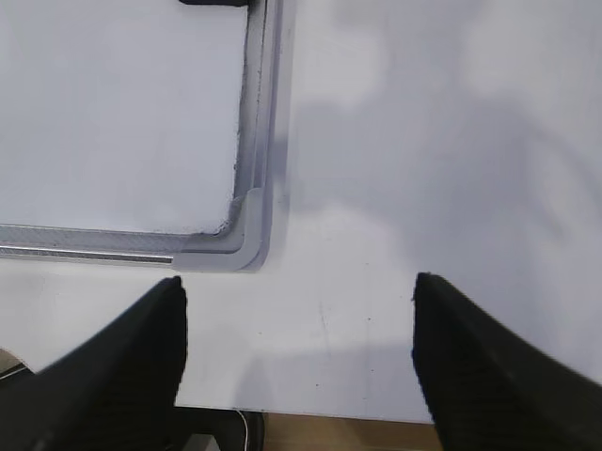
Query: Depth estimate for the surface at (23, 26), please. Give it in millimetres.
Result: 296 mm
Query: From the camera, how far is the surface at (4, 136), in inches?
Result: 10.9 in
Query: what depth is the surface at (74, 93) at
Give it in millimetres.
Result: 287 mm
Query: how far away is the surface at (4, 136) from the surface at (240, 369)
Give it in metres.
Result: 0.196 m
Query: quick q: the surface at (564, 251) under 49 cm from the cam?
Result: yes
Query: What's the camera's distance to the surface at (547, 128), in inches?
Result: 11.9 in
